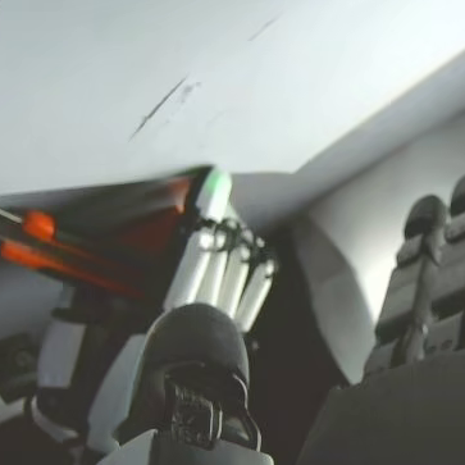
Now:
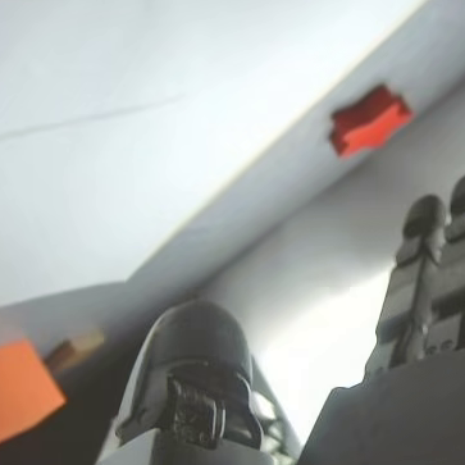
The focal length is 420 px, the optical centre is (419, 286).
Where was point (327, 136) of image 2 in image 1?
out of view
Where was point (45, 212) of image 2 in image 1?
[307, 74]
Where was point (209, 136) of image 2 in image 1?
[446, 21]
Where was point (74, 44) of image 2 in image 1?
out of view
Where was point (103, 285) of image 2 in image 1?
[274, 174]
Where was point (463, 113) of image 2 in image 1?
out of view
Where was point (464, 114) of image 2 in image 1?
out of view
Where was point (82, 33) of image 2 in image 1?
out of view
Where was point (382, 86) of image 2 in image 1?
out of view
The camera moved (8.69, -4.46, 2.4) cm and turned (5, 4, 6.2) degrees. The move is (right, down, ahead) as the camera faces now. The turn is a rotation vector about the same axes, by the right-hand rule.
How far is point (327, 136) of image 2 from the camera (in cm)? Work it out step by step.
In image 1: out of view, so can't triangulate
Depth by eye ≈ 30.1 cm
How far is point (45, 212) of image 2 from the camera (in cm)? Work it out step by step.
In image 1: (307, 74)
Lens distortion: small
Without the rotation = (307, 74) rotated by (-5, -4, -6.2) degrees = (260, 128)
Parallax in x = 260 - 45 = 215 px
Pixels from centre = 260 - 419 = -159 px
Depth = (focal length × move right - pixels from centre × move ahead) / parallax = (420 × 8.69 - (-159) × 2.4) / 215 = (3649.8 - (-381.6)) / 215 = 4031.4 / 215 = 18.8 cm
